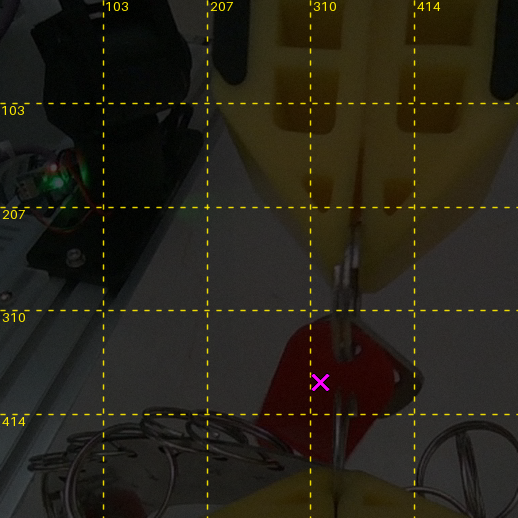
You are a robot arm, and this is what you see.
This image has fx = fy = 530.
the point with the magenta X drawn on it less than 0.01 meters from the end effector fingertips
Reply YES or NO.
NO.
